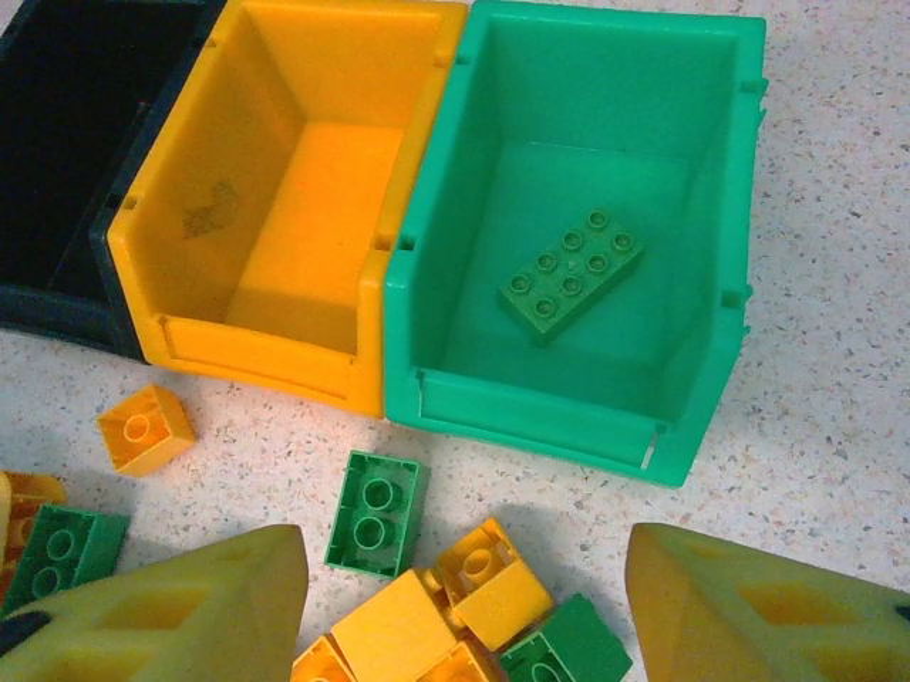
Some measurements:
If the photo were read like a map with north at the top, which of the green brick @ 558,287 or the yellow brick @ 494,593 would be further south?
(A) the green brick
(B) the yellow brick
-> (B) the yellow brick
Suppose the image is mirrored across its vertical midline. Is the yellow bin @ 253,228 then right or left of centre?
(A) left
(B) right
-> (B) right
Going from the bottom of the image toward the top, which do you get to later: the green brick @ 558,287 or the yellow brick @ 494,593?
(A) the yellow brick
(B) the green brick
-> (B) the green brick
